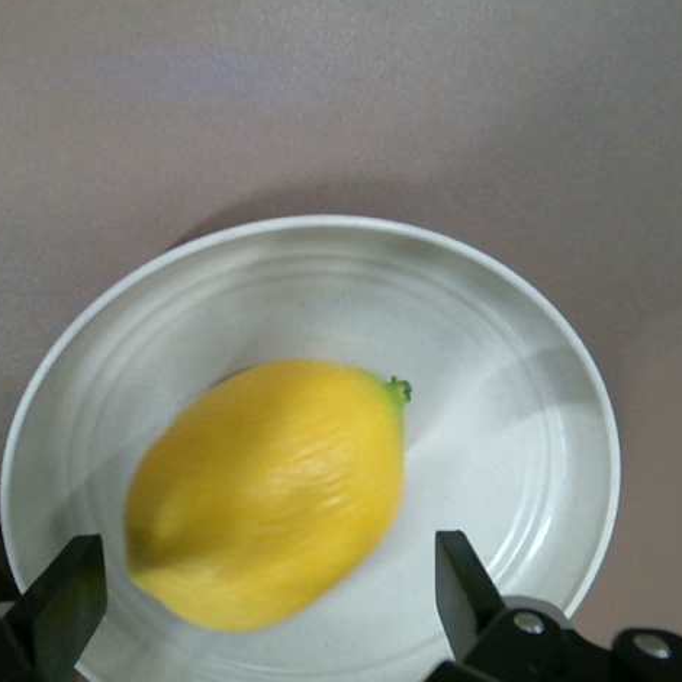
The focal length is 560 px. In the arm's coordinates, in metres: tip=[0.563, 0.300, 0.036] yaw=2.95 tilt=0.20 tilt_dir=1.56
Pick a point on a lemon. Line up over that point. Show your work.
Lemon: at (270, 494)
Going straight down, the gripper lands at: (270, 540)
Gap right in the picture ~ 0.000 m
Gap up in the picture ~ 0.025 m
Picture right, in the arm's axes = (cos(yaw), sin(yaw)) = (cos(2.95), sin(2.95)) = (-0.982, 0.190)
Picture up, in the arm's axes = (-sin(yaw), cos(yaw)) = (-0.190, -0.982)
Move = gap right * picture right + gap up * picture up = 0.000 * (-0.982, 0.190) + 0.025 * (-0.190, -0.982) = (-0.005, -0.025) m
Target = tip + move = (0.563, 0.300) + (-0.005, -0.025) = (0.558, 0.275) m
Distance to move = sqrt((-0.005)**2 + (-0.025)**2) = 0.025 m
Lined up before moving (within 0.02 m)? 0.025 >= 0.02, so no
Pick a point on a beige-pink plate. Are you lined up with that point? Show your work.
Beige-pink plate: at (494, 363)
Going straight down, the gripper lands at: (270, 540)
Gap right in the picture ~ 0.075 m
Gap up in the picture ~ 0.041 m
Picture right, in the arm's axes = (cos(yaw), sin(yaw)) = (cos(2.95), sin(2.95)) = (-0.982, 0.190)
Picture up, in the arm's axes = (-sin(yaw), cos(yaw)) = (-0.190, -0.982)
Move = gap right * picture right + gap up * picture up = 0.075 * (-0.982, 0.190) + 0.041 * (-0.190, -0.982) = (-0.081, -0.026) m
Target = tip + move = (0.563, 0.300) + (-0.081, -0.026) = (0.482, 0.274) m
Distance to move = sqrt((-0.081)**2 + (-0.026)**2) = 0.085 m
Lined up (within 0.02 m)? 0.085 >= 0.02, so no
